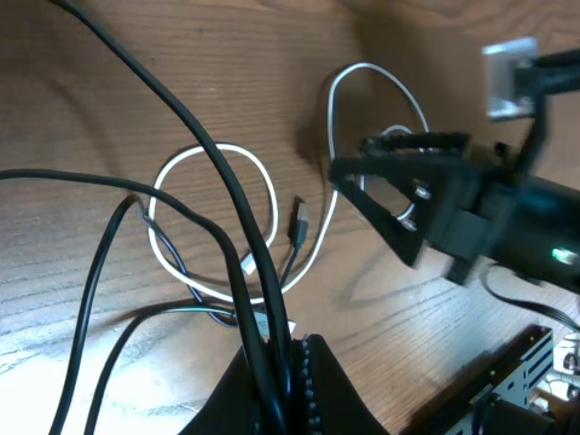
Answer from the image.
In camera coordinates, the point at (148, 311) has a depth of 0.229 metres.
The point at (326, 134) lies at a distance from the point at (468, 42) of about 0.236 metres.
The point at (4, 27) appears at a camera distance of 0.183 metres.
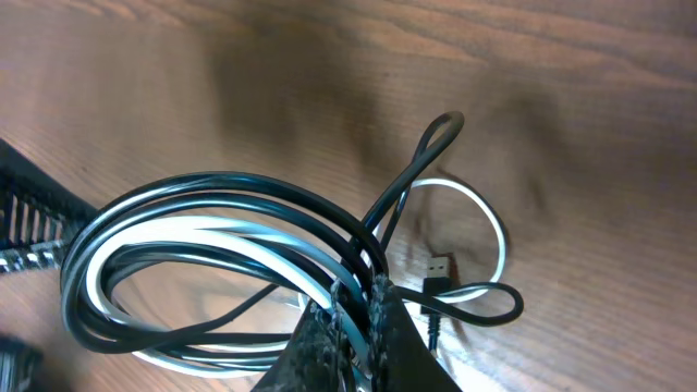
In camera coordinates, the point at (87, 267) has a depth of 0.103 metres.
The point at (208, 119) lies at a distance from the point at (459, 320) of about 0.248 metres.
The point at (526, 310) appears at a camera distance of 0.186 metres.
